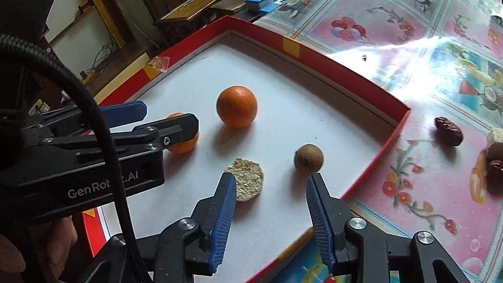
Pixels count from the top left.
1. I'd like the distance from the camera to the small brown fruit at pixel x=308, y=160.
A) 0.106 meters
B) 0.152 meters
B
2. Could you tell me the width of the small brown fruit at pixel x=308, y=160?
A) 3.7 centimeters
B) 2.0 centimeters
B
